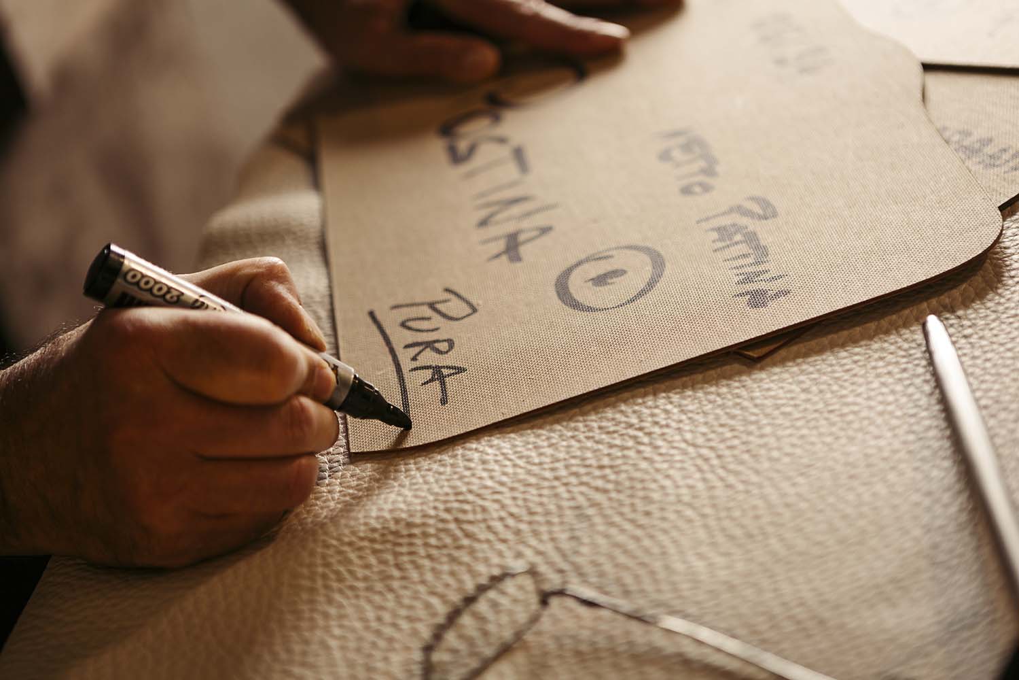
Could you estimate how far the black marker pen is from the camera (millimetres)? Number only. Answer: 415
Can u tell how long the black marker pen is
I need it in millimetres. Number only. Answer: 125
